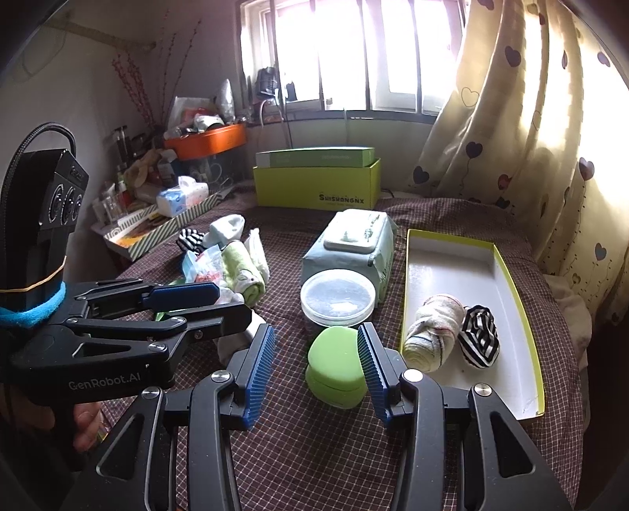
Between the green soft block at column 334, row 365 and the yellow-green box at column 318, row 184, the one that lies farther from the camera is the yellow-green box.
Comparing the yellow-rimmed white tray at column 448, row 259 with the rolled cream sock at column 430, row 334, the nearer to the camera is the rolled cream sock.
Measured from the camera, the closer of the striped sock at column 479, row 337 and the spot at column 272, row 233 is the striped sock at column 479, row 337.
